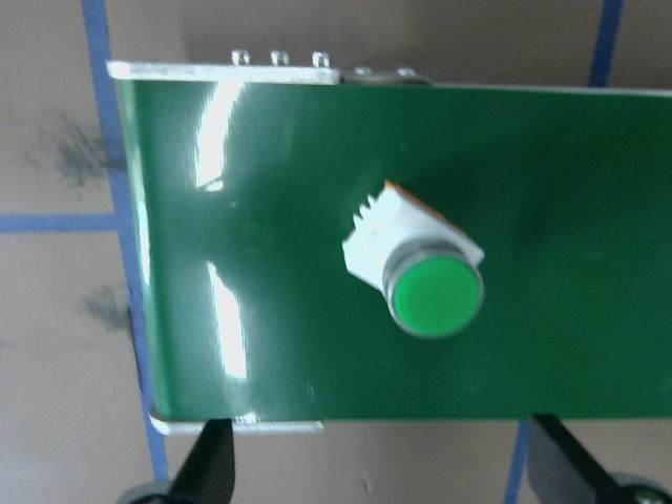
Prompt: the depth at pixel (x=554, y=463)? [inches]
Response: Approximately 5.0 inches.

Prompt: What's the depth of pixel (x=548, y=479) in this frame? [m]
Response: Approximately 0.131 metres.

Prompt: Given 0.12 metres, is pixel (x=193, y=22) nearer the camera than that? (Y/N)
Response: N.

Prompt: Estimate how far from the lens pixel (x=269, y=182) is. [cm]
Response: Approximately 18.4 centimetres.

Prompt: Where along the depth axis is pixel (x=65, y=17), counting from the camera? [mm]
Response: Approximately 223 millimetres.

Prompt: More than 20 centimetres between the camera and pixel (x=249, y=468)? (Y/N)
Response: Y.

